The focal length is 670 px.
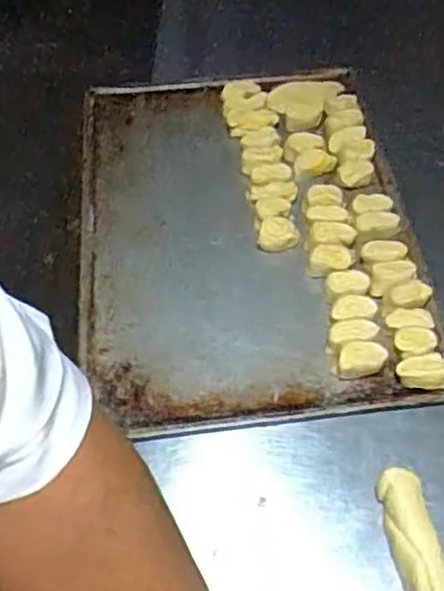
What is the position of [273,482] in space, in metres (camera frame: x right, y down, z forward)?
(0.041, 0.150, 0.545)

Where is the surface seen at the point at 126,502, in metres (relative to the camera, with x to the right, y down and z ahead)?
(-0.046, 0.100, 0.331)

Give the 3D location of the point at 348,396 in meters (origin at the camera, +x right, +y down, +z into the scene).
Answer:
(0.110, 0.087, 0.584)

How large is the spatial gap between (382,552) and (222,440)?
151 mm

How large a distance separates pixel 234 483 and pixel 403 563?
140 millimetres

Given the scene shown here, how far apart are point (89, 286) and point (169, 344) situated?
108 mm

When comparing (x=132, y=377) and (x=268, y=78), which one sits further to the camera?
(x=268, y=78)

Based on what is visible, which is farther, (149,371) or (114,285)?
(114,285)

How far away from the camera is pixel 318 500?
1.766 ft

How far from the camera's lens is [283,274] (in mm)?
650

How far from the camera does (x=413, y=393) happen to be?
1.884 feet

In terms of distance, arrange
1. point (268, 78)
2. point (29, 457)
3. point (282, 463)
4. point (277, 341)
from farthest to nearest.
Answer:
point (268, 78)
point (277, 341)
point (282, 463)
point (29, 457)

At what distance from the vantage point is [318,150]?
2.375ft

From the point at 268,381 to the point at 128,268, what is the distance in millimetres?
193

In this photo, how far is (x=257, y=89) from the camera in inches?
31.64

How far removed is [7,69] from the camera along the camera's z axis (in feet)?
1.95

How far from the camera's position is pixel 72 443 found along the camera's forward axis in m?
0.31

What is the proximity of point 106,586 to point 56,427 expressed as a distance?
0.08 metres

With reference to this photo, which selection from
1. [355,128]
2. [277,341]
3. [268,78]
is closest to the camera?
[277,341]

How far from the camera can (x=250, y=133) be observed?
2.449 feet

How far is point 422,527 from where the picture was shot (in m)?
0.50

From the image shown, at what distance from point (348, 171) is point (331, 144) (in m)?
0.05

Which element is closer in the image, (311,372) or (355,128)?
(311,372)
